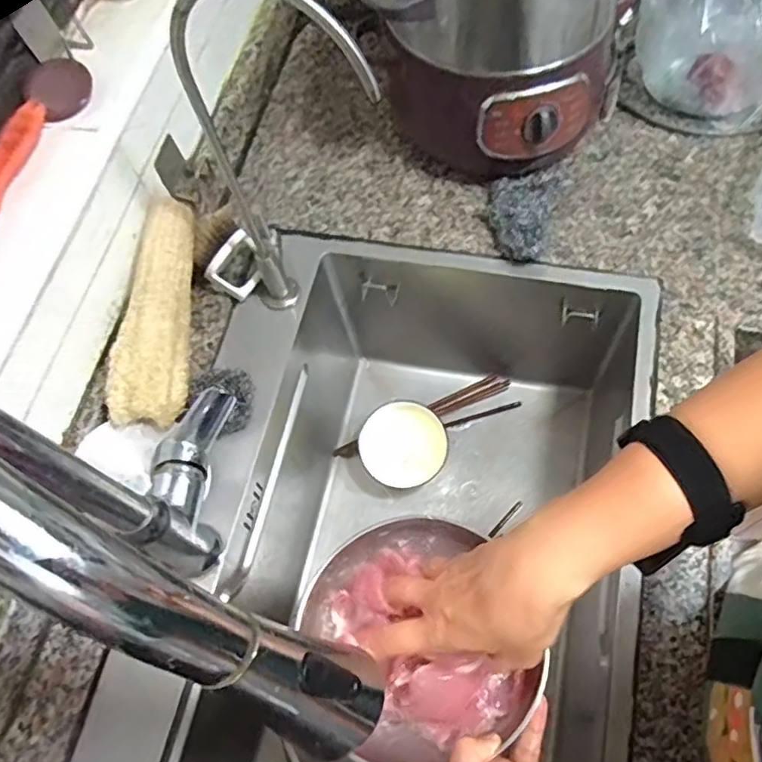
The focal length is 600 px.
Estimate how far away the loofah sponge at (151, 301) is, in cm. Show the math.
Edge pixels: (165, 198), (143, 424)
Real size ≈ 21.7 cm
Size in the image = √((165 - 143)² + (424 - 198)²) = 227 px
Distance = focal length × real size / size in the image = 600 × 21.7 / 227 = 57.4 cm
